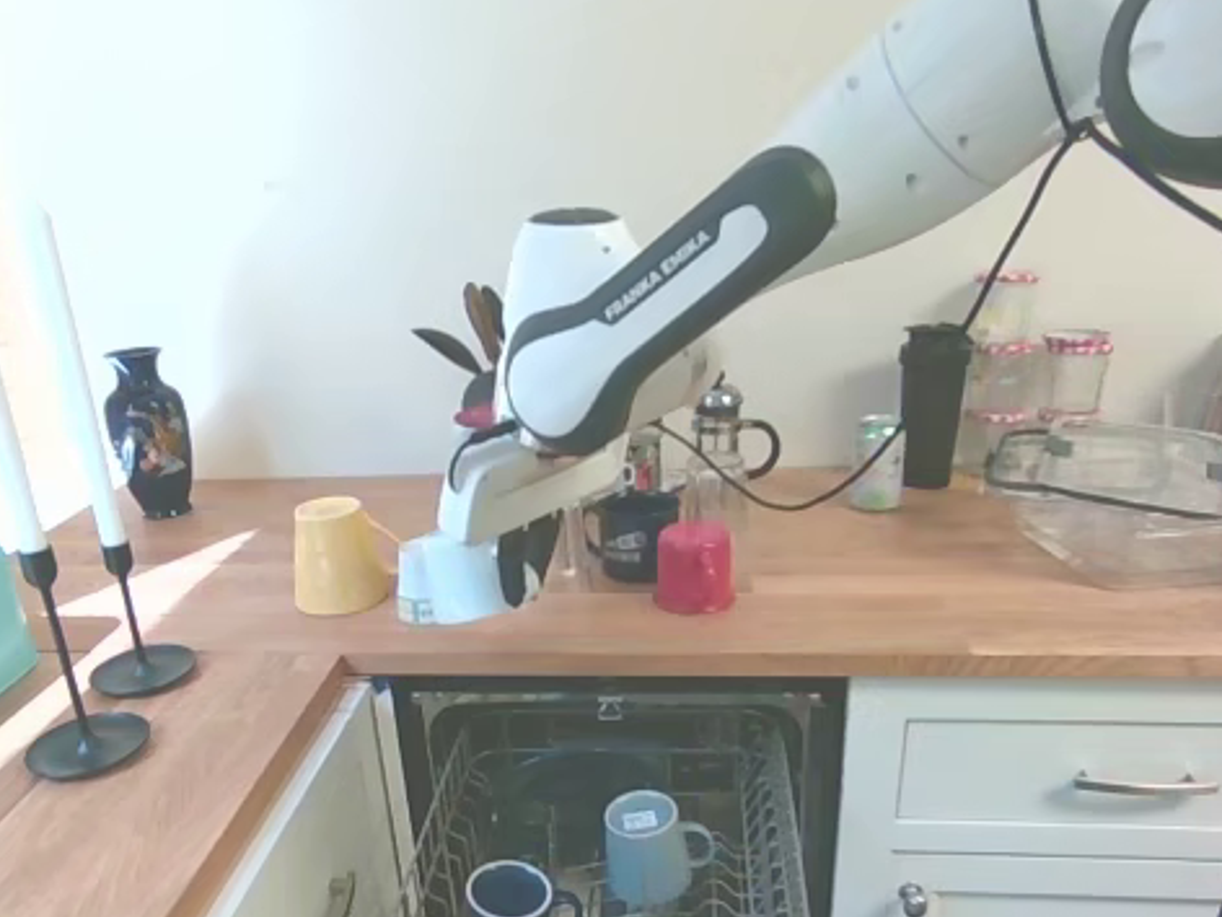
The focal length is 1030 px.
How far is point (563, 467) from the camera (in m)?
0.883
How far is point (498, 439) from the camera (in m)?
0.818
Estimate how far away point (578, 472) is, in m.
0.900
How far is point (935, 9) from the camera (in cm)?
51.3
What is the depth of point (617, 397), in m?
0.657
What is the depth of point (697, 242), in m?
0.590
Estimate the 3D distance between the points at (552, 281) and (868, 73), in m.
0.265
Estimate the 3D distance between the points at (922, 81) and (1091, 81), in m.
0.077
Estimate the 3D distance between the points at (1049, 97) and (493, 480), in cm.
44.7
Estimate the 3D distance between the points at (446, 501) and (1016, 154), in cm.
45.9
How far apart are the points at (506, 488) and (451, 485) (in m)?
0.051
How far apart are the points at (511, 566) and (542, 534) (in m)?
0.040
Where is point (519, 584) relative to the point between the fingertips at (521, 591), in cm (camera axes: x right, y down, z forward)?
-0.3, -0.7, -2.9
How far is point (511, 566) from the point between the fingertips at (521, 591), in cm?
4.3
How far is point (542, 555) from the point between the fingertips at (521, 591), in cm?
4.6
